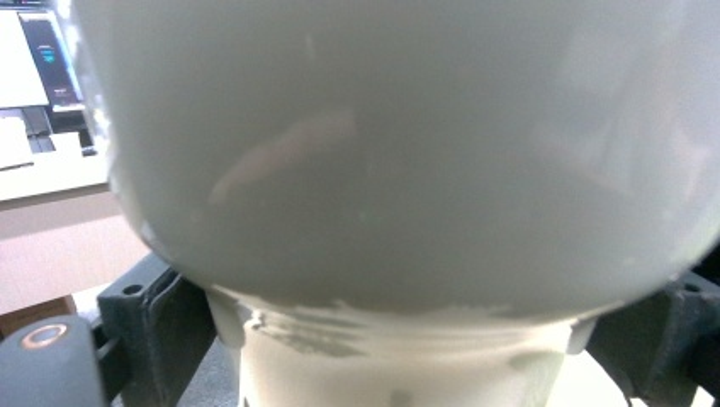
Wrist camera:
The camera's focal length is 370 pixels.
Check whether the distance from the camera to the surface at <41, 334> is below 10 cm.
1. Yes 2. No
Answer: 1.
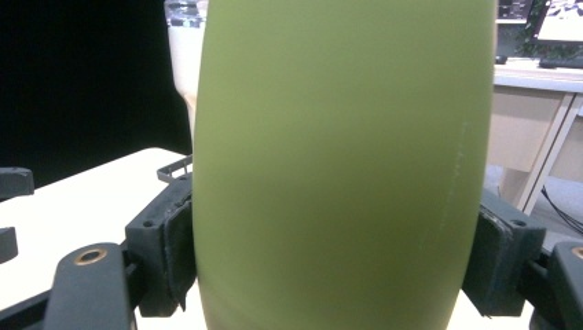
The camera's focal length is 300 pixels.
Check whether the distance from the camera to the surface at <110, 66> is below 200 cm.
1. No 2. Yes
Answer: 2.
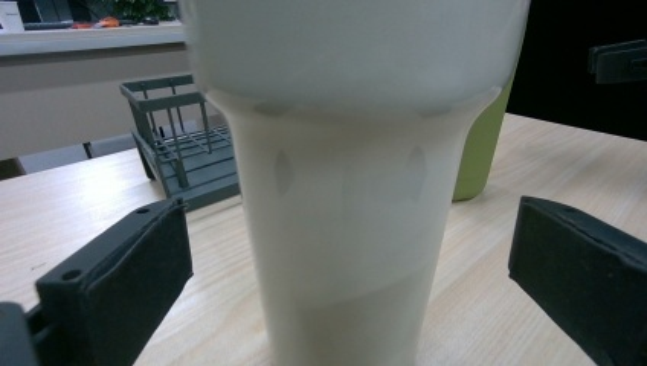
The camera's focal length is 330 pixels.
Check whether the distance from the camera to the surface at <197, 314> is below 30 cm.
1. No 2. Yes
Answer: 2.
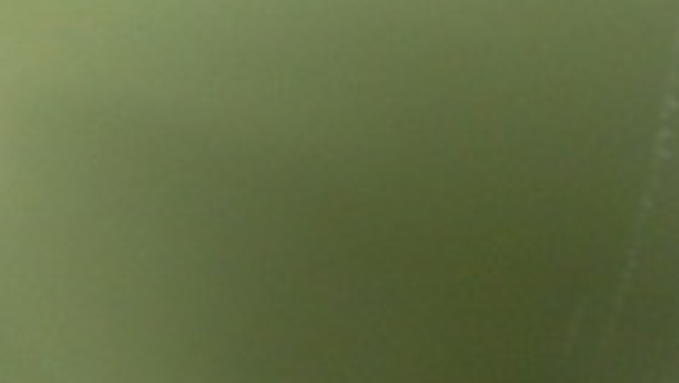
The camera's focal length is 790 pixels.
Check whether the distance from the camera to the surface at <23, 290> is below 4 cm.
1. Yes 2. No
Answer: 2.
